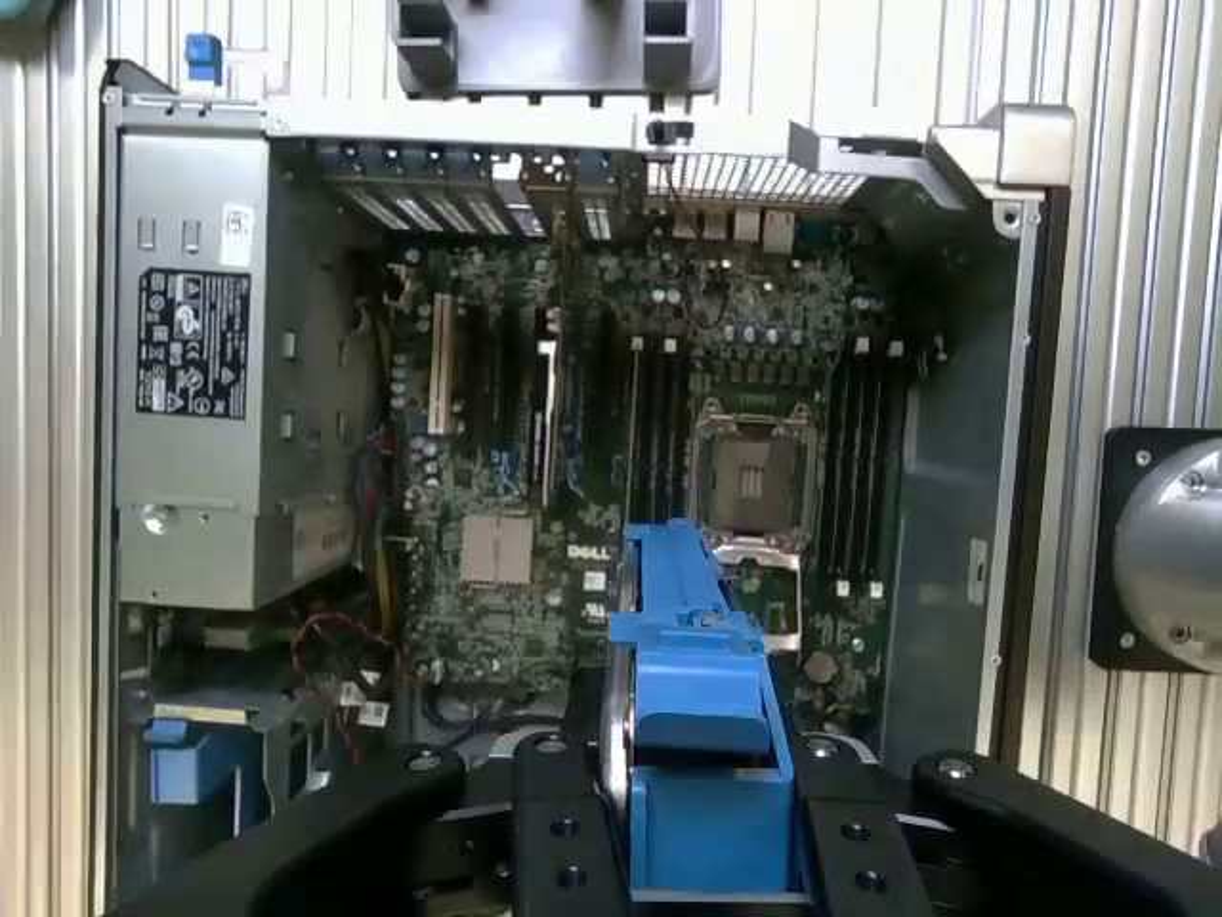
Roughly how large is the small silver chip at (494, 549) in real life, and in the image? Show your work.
Physical size ~ 4.4 cm
Opposite edges: (463, 549), (531, 549)
Size in pixels = 531 - 463 = 68 px
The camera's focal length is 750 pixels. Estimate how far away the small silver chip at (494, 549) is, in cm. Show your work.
Distance = focal length * physical size / size in pixels = 750 * 4.4 / 68 = 48.5 cm
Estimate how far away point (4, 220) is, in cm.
49.4
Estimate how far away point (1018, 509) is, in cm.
32.5
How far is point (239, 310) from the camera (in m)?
0.327
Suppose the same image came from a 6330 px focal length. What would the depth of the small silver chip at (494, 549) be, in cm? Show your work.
Distance = focal length * physical size / size in pixels = 6330 * 4.4 / 68 = 409.6 cm
